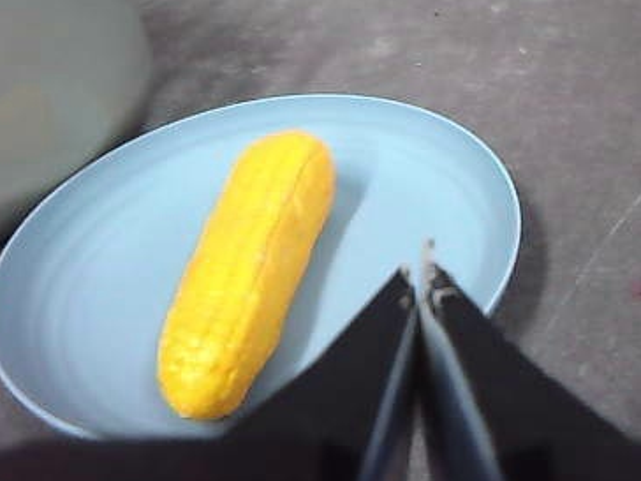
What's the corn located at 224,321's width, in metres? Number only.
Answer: 0.038
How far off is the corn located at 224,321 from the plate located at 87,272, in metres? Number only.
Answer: 0.099
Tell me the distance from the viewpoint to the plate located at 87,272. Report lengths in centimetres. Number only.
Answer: 32.1
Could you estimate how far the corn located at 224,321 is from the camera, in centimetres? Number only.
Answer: 25.4
